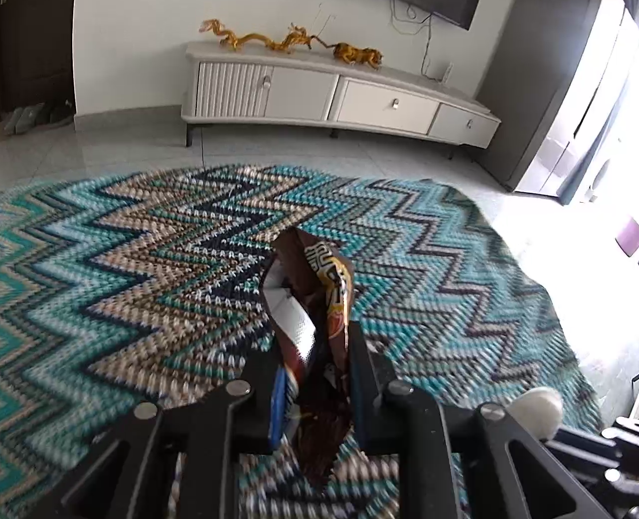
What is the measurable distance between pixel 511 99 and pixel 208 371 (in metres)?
2.17

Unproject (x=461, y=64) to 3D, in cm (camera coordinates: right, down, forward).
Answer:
(92.3, -125.2, 152.5)

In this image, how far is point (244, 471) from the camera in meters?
0.12

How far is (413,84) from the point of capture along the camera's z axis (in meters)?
1.29

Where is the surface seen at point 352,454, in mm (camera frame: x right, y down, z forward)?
(17, 103, 138)

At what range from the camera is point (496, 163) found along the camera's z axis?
5.681ft

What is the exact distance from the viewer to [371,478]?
5.10 inches

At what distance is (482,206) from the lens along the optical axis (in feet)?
4.71

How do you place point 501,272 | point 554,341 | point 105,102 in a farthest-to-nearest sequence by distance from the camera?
point 105,102, point 501,272, point 554,341

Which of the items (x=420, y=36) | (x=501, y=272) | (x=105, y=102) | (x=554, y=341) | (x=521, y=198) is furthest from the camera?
(x=521, y=198)

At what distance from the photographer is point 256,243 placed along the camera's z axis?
0.729 feet

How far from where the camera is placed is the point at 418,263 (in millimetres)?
251

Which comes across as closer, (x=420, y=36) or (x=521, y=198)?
(x=420, y=36)

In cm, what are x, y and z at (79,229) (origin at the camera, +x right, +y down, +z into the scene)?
(-18.8, -2.1, 18.4)

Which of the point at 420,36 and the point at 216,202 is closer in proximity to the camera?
the point at 216,202

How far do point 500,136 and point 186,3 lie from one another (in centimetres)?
196.3

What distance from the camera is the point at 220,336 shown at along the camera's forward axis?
0.17 m

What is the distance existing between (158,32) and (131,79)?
25.6 centimetres

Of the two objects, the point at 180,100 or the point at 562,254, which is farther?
the point at 562,254

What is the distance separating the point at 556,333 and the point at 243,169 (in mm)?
342

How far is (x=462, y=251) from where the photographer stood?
274 mm

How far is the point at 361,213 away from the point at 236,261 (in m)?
0.13

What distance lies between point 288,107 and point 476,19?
54.92 inches
